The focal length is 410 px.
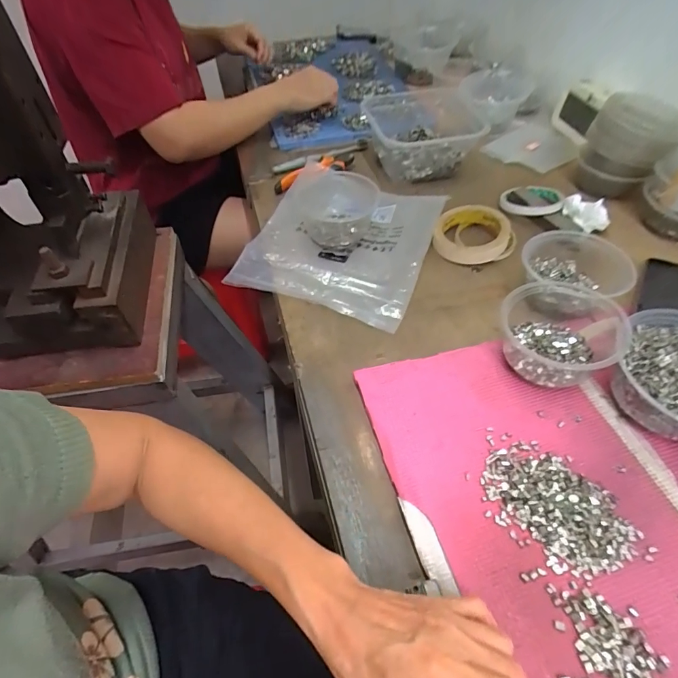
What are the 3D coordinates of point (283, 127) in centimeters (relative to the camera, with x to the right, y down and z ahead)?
(-10.0, -37.6, 75.9)

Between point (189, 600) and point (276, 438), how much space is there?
535 millimetres

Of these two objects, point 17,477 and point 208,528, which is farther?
point 208,528

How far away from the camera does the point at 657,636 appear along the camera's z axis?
29.1cm

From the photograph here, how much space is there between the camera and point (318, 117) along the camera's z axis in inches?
31.57

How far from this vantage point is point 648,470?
0.373m

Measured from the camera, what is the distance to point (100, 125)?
72.7 centimetres

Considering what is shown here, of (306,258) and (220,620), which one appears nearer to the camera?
(220,620)

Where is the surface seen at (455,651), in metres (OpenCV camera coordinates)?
(0.067, 0.180, 0.229)

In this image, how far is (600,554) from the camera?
32.4cm

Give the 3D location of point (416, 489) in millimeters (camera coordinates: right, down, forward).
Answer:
(68, 134, 361)

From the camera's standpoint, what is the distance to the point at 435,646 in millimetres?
229

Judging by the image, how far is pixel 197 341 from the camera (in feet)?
2.892

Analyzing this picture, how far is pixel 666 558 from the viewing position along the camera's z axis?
0.326 m

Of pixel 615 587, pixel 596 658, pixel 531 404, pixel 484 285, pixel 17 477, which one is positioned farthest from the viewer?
pixel 484 285

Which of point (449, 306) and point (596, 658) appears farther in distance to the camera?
point (449, 306)

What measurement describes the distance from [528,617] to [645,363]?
0.244 m

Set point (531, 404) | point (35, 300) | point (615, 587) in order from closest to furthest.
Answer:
point (615, 587) → point (531, 404) → point (35, 300)

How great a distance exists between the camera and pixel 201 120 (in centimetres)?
68.5

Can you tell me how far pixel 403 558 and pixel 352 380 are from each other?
18.0 centimetres

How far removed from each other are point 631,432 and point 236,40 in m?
0.980

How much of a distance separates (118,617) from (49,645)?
191 mm

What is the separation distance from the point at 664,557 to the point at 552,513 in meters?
0.086
